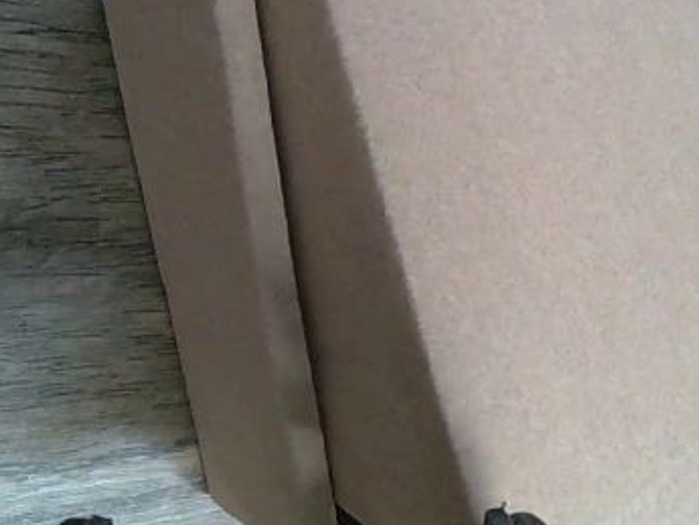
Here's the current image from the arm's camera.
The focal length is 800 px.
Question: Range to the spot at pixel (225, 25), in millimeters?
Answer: Somewhere near 91 millimetres.

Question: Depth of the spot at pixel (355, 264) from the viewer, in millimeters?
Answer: Around 95 millimetres.

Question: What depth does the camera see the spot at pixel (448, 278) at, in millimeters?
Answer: About 96 millimetres.

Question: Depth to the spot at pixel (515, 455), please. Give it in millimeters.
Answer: Around 100 millimetres.

